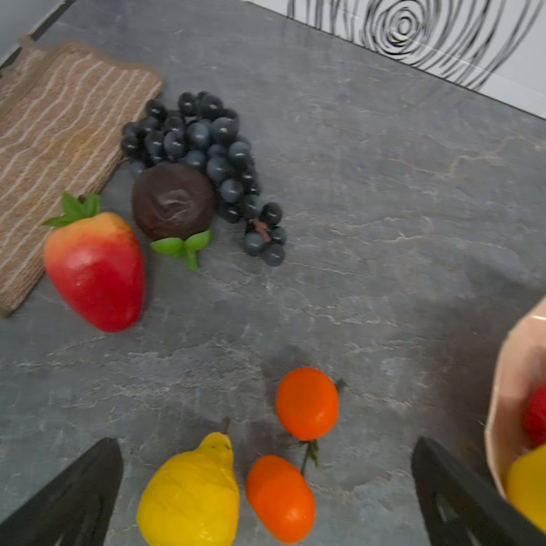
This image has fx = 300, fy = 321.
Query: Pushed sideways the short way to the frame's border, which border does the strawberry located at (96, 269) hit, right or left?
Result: left
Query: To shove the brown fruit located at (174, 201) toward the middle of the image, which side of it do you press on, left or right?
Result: left
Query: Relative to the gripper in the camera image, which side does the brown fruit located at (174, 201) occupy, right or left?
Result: left
